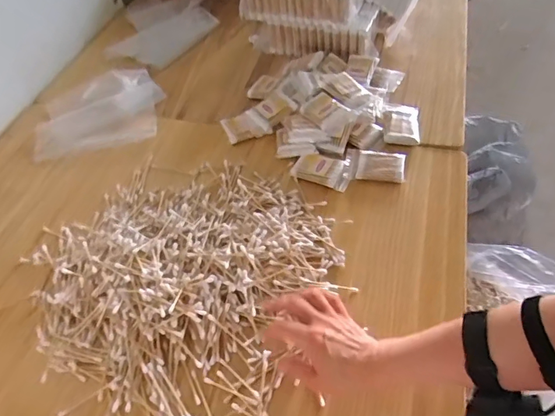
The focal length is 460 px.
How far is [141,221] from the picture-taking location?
714mm

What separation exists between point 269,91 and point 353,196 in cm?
30.2

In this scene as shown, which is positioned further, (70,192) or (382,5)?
(382,5)

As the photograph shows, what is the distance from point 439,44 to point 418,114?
280 mm

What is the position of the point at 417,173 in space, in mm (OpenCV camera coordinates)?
(240, -60, 762)

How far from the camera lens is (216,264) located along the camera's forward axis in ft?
2.13

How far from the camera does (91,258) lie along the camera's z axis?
66.5 cm

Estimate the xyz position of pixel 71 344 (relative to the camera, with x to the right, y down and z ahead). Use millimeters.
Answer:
(-249, 171, 626)

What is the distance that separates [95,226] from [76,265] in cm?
6.9

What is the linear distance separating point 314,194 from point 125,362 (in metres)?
0.36

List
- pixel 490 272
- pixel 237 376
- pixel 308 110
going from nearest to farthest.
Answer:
1. pixel 237 376
2. pixel 308 110
3. pixel 490 272

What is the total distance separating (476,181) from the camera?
1.19 meters

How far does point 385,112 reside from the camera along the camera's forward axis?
83.2 centimetres

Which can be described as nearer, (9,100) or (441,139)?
(441,139)

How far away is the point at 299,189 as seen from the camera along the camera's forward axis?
0.77m

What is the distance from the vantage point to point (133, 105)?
93.2 cm

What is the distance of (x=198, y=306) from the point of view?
23.85 inches

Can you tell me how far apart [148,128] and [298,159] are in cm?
29.5

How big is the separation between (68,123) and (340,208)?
53.1 centimetres

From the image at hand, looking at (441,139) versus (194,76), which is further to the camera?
(194,76)

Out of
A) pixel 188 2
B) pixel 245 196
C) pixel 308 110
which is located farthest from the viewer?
pixel 188 2

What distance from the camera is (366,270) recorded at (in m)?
0.64

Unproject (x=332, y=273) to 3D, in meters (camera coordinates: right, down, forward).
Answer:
(0.080, 0.092, 0.643)
